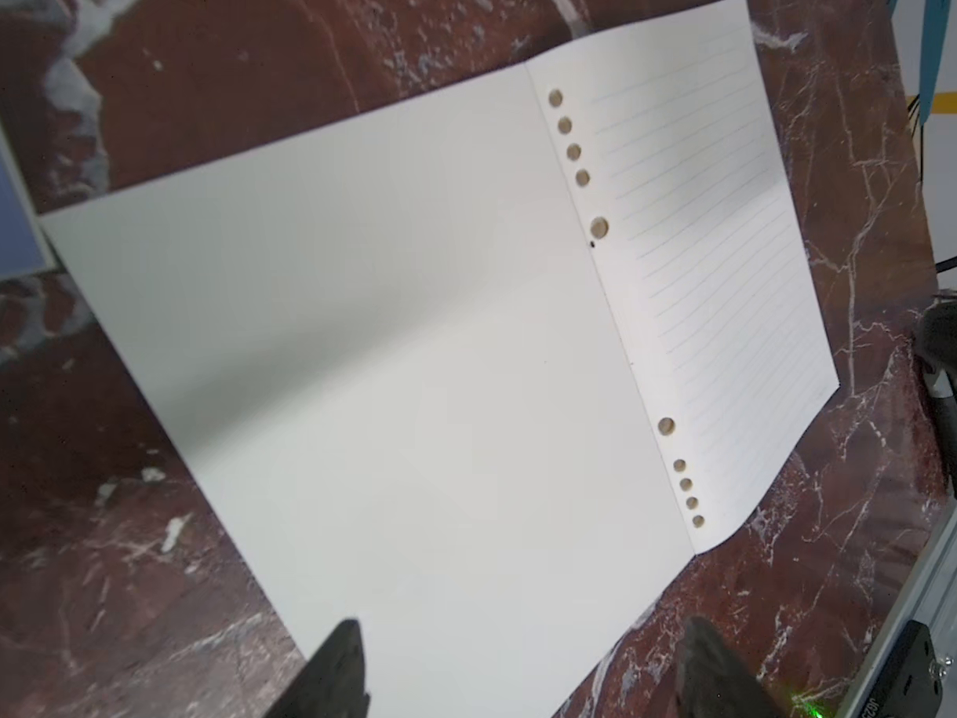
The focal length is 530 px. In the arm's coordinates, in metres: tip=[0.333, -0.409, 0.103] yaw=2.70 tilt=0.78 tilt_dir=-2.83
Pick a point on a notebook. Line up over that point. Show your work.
Notebook: pixel (462, 320)
Spot straight below the gripper: (364, 523)
Offset right in the image ≈ 0.033 m
Offset up in the image ≈ 0.060 m
Image right, in the arm's axes = (cos(yaw), sin(yaw)) = (cos(2.70), sin(2.70)) = (-0.904, 0.427)
Image up, in the arm's axes = (-sin(yaw), cos(yaw)) = (-0.427, -0.904)
Move = offset right × image right + offset up × image up = 0.033 × (-0.904, 0.427) + 0.060 × (-0.427, -0.904) = (-0.055, -0.040) m
New position = tip + move = (0.333, -0.409) + (-0.055, -0.040) = (0.278, -0.449) m
Length of the move = √((-0.055)² + (-0.040)²) = 0.068 m
Lined up before moving (within 0.02 m)? 0.068 ≥ 0.02, so no
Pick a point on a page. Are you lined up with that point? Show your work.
Page: pixel (650, 95)
Spot straight below the gripper: (364, 523)
Offset right in the image ≈ 0.122 m
Offset up in the image ≈ 0.154 m
Image right, in the arm's axes = (cos(yaw), sin(yaw)) = (cos(2.70), sin(2.70)) = (-0.904, 0.427)
Image up, in the arm's axes = (-sin(yaw), cos(yaw)) = (-0.427, -0.904)
Move = offset right × image right + offset up × image up = 0.122 × (-0.904, 0.427) + 0.154 × (-0.427, -0.904) = (-0.176, -0.087) m
New position = tip + move = (0.333, -0.409) + (-0.176, -0.087) = (0.157, -0.496) m
Length of the move = √((-0.176)² + (-0.087)²) = 0.196 m
Lined up (within 0.02 m)? 0.196 ≥ 0.02, so no
